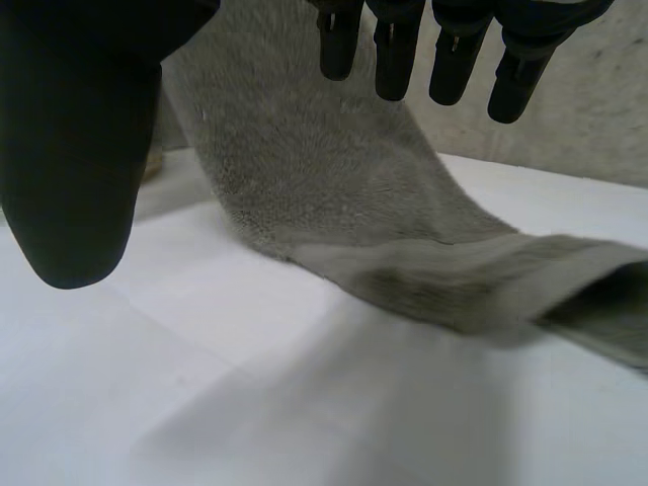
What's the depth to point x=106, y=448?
0.205 m.
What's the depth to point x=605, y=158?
0.521 m.
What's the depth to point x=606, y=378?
0.236 m.
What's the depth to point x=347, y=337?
0.269 m.
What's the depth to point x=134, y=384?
0.238 m.
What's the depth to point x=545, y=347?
0.257 m.
